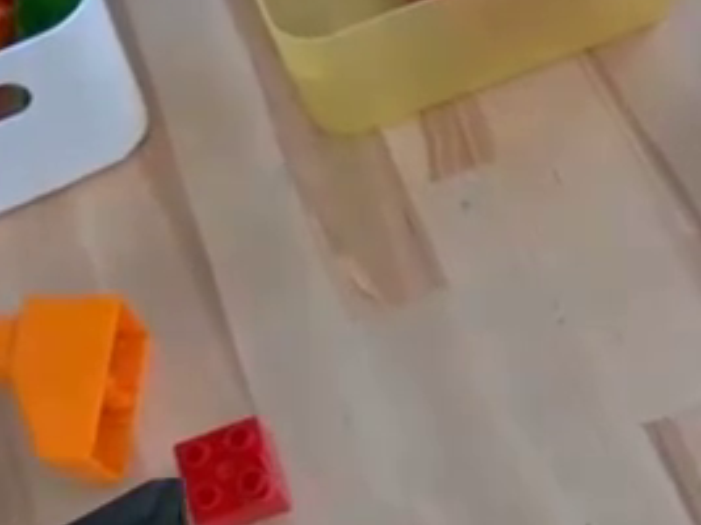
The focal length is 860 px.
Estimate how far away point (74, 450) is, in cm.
29.0
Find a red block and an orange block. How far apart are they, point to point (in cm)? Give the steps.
Red block: pixel (227, 460), depth ≈ 29.8 cm
Orange block: pixel (64, 353), depth ≈ 30.4 cm
Offset in the image plane ≈ 7.0 cm
Depth offset = 30.4 - 29.8 = 0.6 cm
Straight-line distance = √(offset in the image plane² + depth offset²) = √(7.0² + 0.6²) = 7.0 cm
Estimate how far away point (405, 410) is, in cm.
31.9
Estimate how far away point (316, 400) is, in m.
0.324
